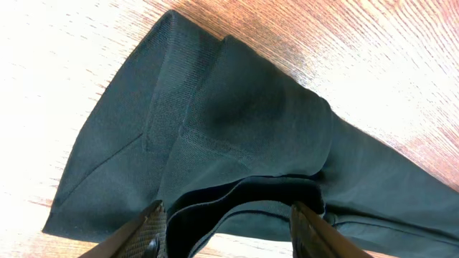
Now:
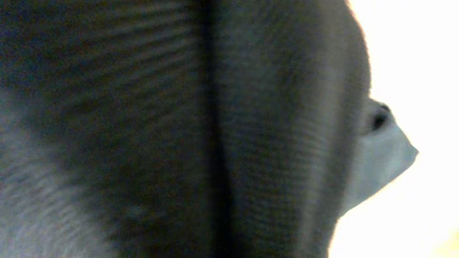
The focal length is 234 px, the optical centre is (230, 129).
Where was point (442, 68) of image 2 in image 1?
out of view
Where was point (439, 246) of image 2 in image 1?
out of view
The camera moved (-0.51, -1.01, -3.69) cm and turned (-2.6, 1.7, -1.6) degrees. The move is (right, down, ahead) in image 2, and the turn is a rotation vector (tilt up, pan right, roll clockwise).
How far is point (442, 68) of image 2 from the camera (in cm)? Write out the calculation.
In image 1: out of view, so can't triangulate
Depth by eye ≈ 23.7 cm
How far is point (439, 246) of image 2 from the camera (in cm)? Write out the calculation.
In image 1: out of view, so can't triangulate
Depth by eye ≈ 54.9 cm
